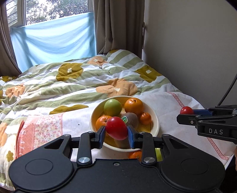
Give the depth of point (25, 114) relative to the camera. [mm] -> Around 586 mm.
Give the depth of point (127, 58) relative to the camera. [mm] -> Around 1076 mm.
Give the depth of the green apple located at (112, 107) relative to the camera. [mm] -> Around 325 mm.
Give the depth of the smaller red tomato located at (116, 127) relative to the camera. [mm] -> Around 140 mm.
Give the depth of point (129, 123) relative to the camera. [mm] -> Around 288 mm.
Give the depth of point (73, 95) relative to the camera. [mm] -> Around 704 mm.
